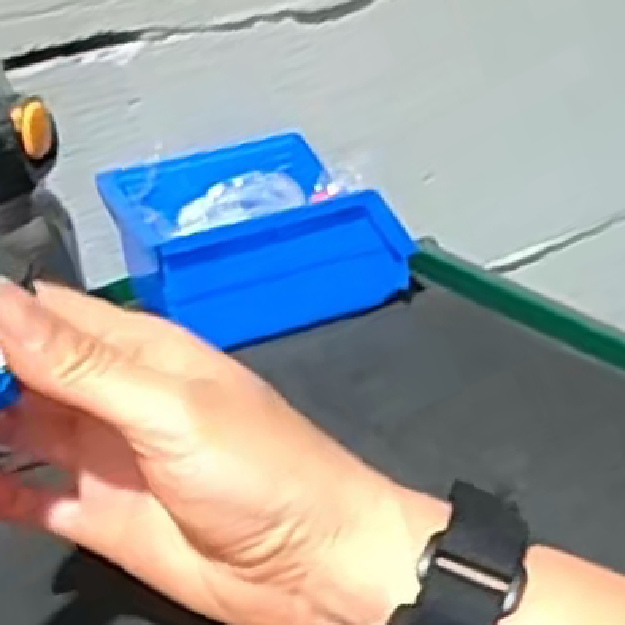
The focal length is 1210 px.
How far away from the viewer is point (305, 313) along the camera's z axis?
616 mm

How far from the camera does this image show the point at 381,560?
32.4cm

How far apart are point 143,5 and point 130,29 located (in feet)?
0.044

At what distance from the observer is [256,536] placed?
0.319 m

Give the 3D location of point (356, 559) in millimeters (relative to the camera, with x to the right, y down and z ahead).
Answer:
(12, 67, 324)

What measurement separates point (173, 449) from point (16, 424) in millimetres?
84

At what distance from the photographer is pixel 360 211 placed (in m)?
0.607

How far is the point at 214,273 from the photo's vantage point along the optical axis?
59.4 centimetres

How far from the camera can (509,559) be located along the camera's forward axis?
31.6 centimetres

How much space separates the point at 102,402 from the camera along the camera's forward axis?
316 mm

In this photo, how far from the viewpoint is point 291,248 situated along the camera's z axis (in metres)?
0.605

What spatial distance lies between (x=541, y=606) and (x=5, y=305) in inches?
6.29

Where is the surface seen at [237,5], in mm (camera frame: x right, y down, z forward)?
(-40, -162, 664)

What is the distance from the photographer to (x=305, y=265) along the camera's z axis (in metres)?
0.609

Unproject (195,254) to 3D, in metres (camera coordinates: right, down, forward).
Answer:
(-0.056, -0.027, 0.588)
